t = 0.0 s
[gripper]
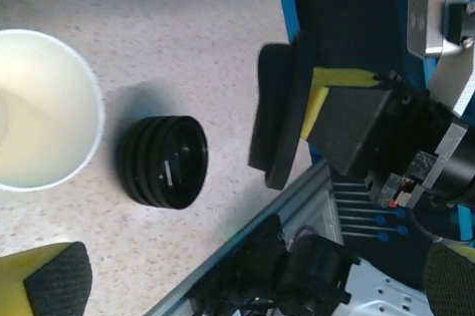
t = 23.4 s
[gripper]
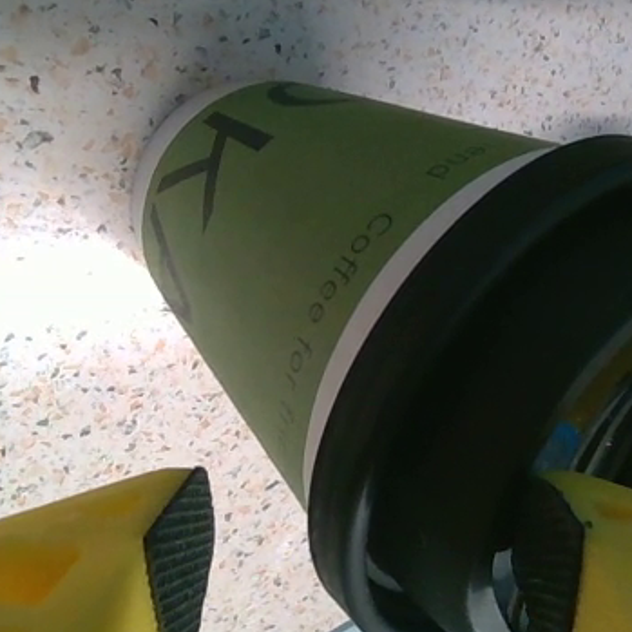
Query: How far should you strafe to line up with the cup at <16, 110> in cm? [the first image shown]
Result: left 18.5cm
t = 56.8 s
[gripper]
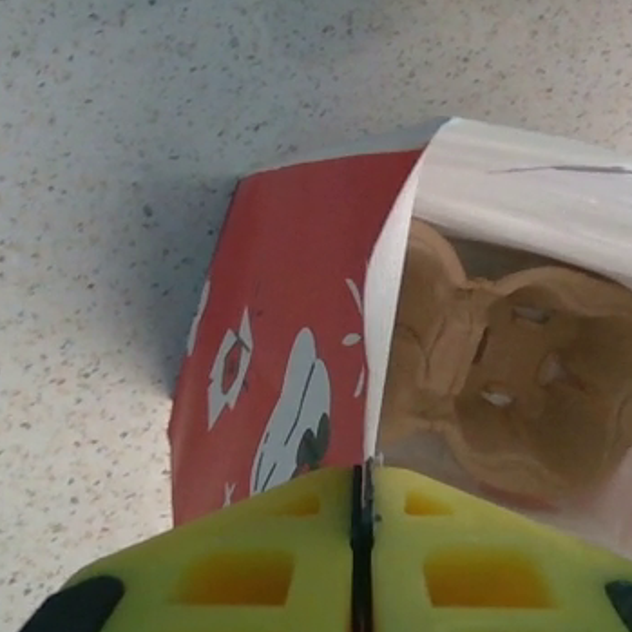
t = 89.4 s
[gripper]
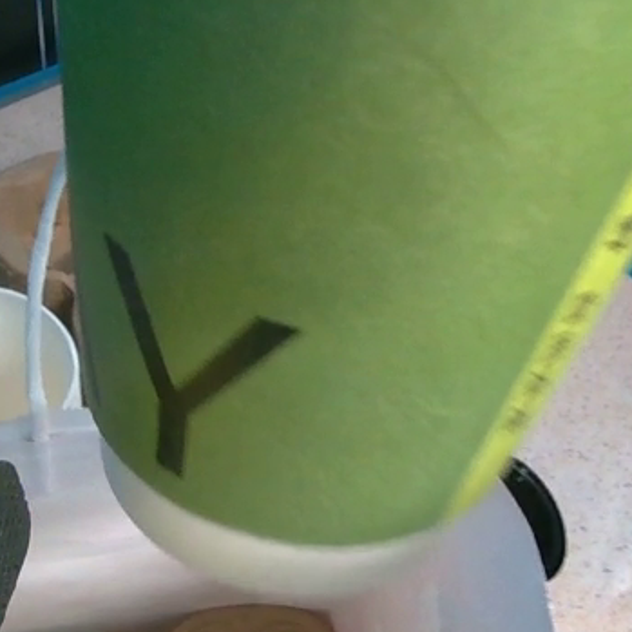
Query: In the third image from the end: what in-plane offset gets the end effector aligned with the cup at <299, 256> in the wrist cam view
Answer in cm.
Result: left 0.9cm, up 2.5cm
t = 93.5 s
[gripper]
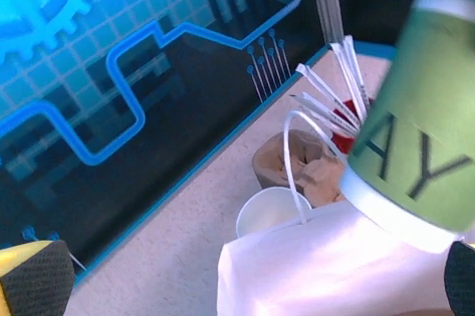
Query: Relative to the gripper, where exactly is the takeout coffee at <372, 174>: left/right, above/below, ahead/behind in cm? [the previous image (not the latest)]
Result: right 0.1cm, up 5.2cm, back 1.4cm
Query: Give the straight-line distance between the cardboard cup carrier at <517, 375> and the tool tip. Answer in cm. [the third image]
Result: about 27.6cm
